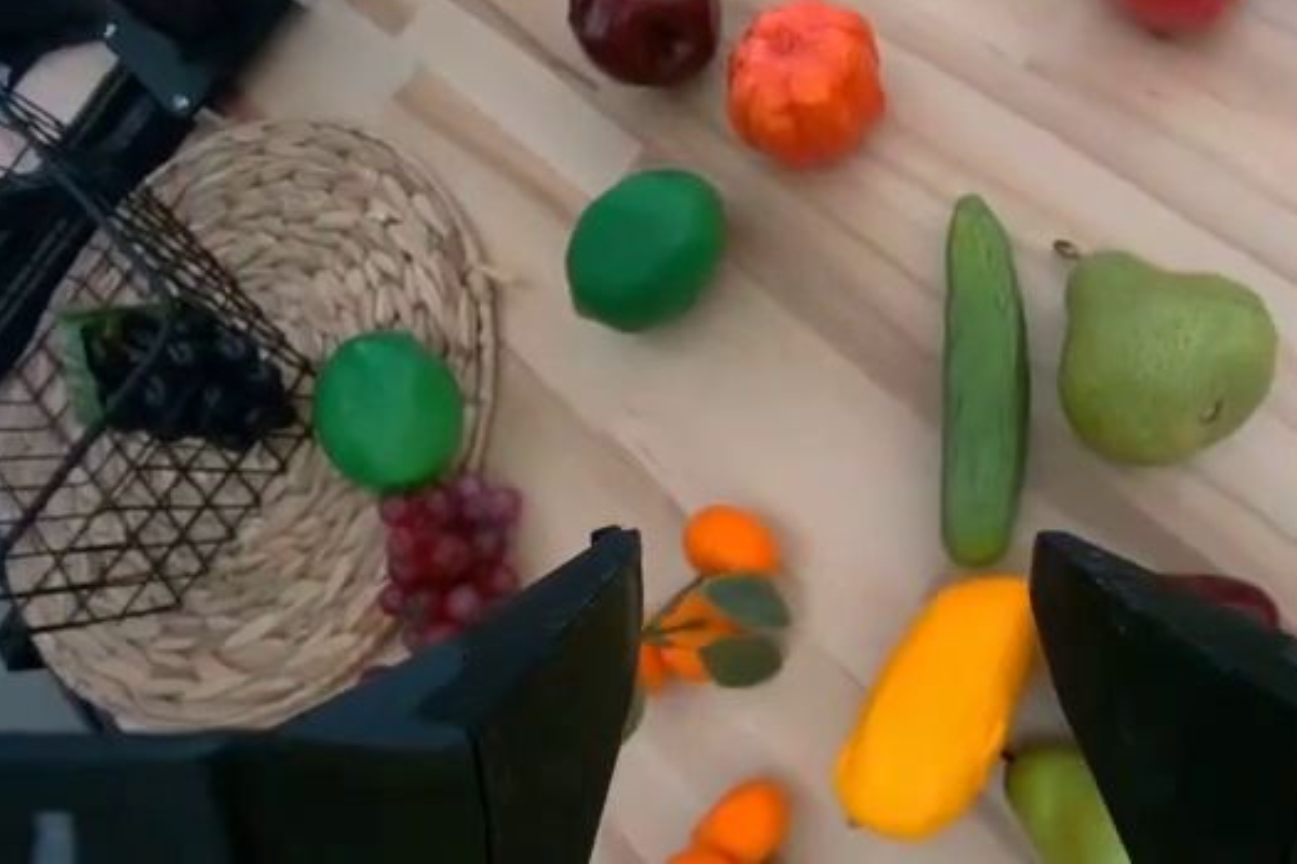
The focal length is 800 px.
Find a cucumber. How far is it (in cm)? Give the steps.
Pixel: (986, 382)
Endpoints: (982, 566), (990, 212)
Size in the image = √((990 − 982)² + (566 − 212)²) = 354 px
Actual size ≈ 15.7 cm
Distance from the camera = focal length × actual size ÷ size in the image = 800 × 15.7 ÷ 354 = 35.5 cm
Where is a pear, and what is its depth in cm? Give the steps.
Pixel: (1172, 340)
Endpoints: (1144, 465), (1170, 271)
Size in the image = √((1170 − 1144)² + (465 − 271)²) = 196 px
Actual size ≈ 7.4 cm
Distance from the camera = focal length × actual size ÷ size in the image = 800 × 7.4 ÷ 196 = 30.2 cm
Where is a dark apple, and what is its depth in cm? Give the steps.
Pixel: (644, 13)
Endpoints: (573, 29), (719, 29)
Size in the image = 719 − 573 = 146 px
Actual size ≈ 7.4 cm
Distance from the camera = focal length × actual size ÷ size in the image = 800 × 7.4 ÷ 146 = 40.5 cm
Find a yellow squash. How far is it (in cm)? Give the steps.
Pixel: (919, 753)
Endpoints: (882, 673), (1005, 732)
Size in the image = √((1005 − 882)² + (732 − 673)²) = 136 px
Actual size ≈ 5.1 cm
Distance from the camera = focal length × actual size ÷ size in the image = 800 × 5.1 ÷ 136 = 30.0 cm
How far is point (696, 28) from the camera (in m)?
0.40
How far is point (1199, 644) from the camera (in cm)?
7.2
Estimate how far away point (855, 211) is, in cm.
40.6
